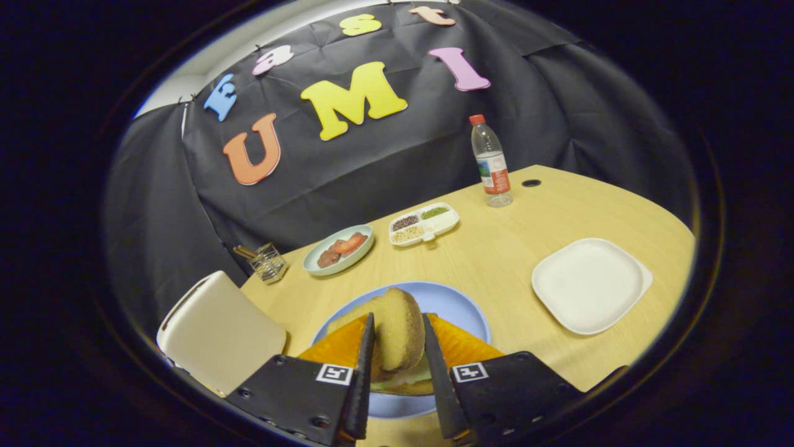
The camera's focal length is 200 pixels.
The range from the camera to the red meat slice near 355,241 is 19 inches.
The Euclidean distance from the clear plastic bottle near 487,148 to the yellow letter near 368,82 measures 22 inches.
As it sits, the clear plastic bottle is 9 inches tall.
